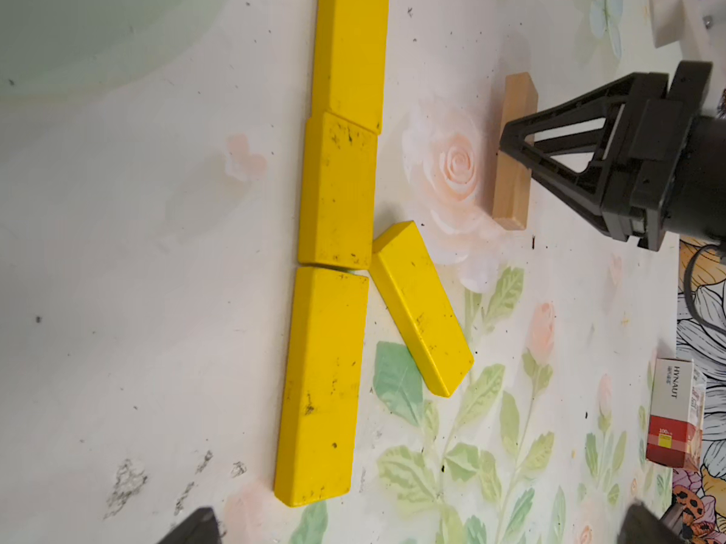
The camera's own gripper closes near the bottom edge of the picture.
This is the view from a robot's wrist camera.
**Question:** Ignoring left-right and up-down, how far ahead of the fingers along the tool axis is the shorter yellow block located at <420, 308> in centimetres? Roughly is fine.
**Answer:** About 12 centimeters

**Question:** Is the closest approach of the TCP's axis to the tan wooden block located at <512, 195> within 4.2 centimeters? Yes or no?
**Answer:** No

**Question:** Should the TCP slide left or right to align with the straight stem located at <335, 191>?
**Answer:** Left

**Question:** If the end effector travels 7 centimeters straight along where it's pointed, does it stop short of the straight stem located at <335, 191>? Yes or no?
**Answer:** Yes

**Question:** how far is the tan wooden block located at <512, 195> in front of gripper along the direction its pointing
Use centimetres. Roughly is fine.
**Answer:** About 20 centimeters

